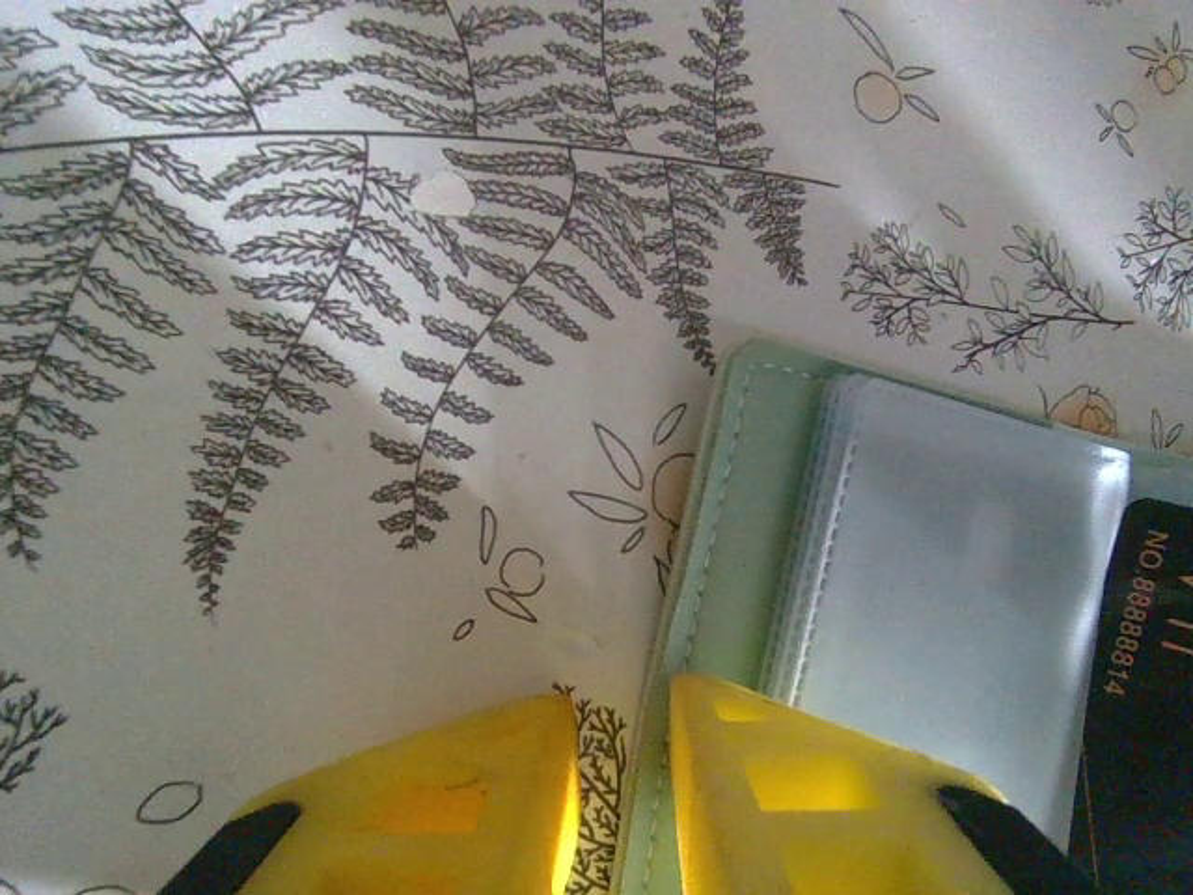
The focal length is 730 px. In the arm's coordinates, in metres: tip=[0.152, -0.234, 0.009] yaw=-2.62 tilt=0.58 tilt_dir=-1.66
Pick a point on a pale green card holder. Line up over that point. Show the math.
Pale green card holder: at (742, 517)
Going straight down, the gripper lands at: (614, 712)
Error right in the picture ~ 0.019 m
Error up in the picture ~ 0.025 m
Picture right, in the arm's axes = (cos(yaw), sin(yaw)) = (cos(-2.62), sin(-2.62)) = (-0.867, -0.498)
Picture up, in the arm's axes = (-sin(yaw), cos(yaw)) = (0.498, -0.867)
Move = error right * picture right + error up * picture up = 0.019 * (-0.867, -0.498) + 0.025 * (0.498, -0.867) = (-0.004, -0.031) m
New position = tip + move = (0.152, -0.234) + (-0.004, -0.031) = (0.148, -0.265) m
Distance to move = sqrt((-0.004)**2 + (-0.031)**2) = 0.031 m
Lined up before the move (within 0.02 m)? 0.031 >= 0.02, so no
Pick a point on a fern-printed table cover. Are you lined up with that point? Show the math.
Fern-printed table cover: at (379, 284)
Going straight down, the gripper lands at: (614, 712)
Error right in the picture ~ -0.028 m
Error up in the picture ~ 0.054 m
Picture right, in the arm's axes = (cos(yaw), sin(yaw)) = (cos(-2.62), sin(-2.62)) = (-0.867, -0.498)
Picture up, in the arm's axes = (-sin(yaw), cos(yaw)) = (0.498, -0.867)
Move = error right * picture right + error up * picture up = -0.028 * (-0.867, -0.498) + 0.054 * (0.498, -0.867) = (0.051, -0.033) m
New position = tip + move = (0.152, -0.234) + (0.051, -0.033) = (0.203, -0.267) m
Distance to move = sqrt(0.051**2 + (-0.033)**2) = 0.061 m
Lined up (within 0.02 m)? 0.061 >= 0.02, so no
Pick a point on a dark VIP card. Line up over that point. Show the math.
Dark VIP card: at (1132, 810)
Going straight down, the gripper lands at: (614, 712)
Error right in the picture ~ 0.077 m
Error up in the picture ~ -0.020 m
Picture right, in the arm's axes = (cos(yaw), sin(yaw)) = (cos(-2.62), sin(-2.62)) = (-0.867, -0.498)
Picture up, in the arm's axes = (-sin(yaw), cos(yaw)) = (0.498, -0.867)
Move = error right * picture right + error up * picture up = 0.077 * (-0.867, -0.498) + (-0.020) * (0.498, -0.867) = (-0.077, -0.021) m
New position = tip + move = (0.152, -0.234) + (-0.077, -0.021) = (0.075, -0.255) m
Distance to move = sqrt((-0.077)**2 + (-0.021)**2) = 0.080 m
Lined up before the move (within 0.02 m)? 0.080 >= 0.02, so no
